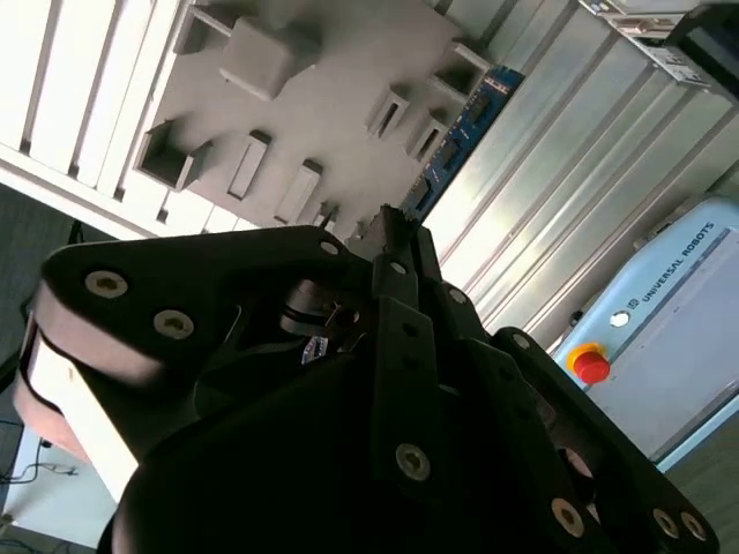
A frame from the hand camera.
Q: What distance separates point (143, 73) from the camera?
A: ~346 millimetres
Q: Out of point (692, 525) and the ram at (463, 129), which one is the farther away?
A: the ram at (463, 129)
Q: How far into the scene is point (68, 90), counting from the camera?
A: ~352 millimetres
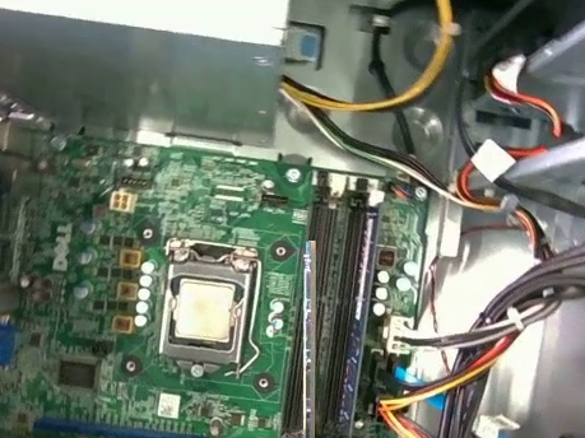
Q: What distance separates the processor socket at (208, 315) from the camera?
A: ~275 millimetres
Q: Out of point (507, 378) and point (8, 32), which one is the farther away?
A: point (507, 378)
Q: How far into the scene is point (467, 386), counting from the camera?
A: ~236 millimetres
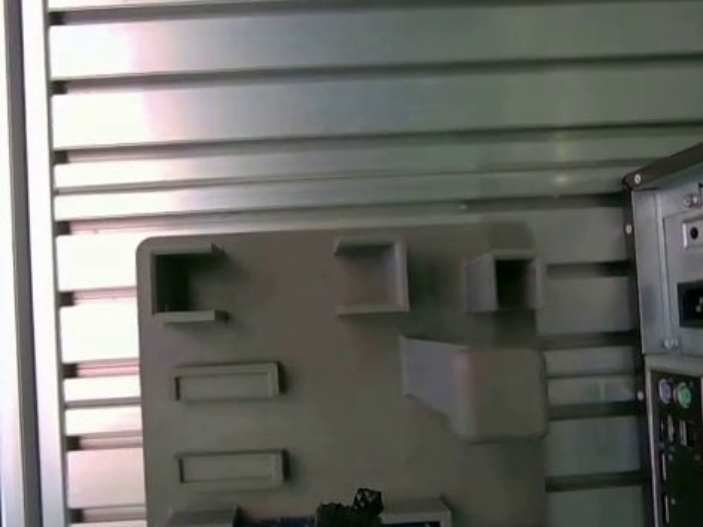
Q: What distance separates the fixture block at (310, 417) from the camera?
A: ~313 millimetres
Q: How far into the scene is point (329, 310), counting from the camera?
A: ~319 millimetres
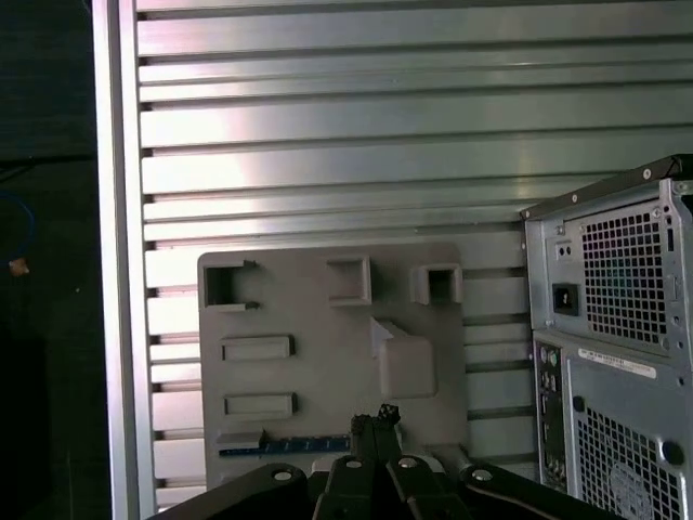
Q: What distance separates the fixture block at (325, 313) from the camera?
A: ~353 millimetres
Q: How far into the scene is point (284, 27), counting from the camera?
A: ~367 millimetres
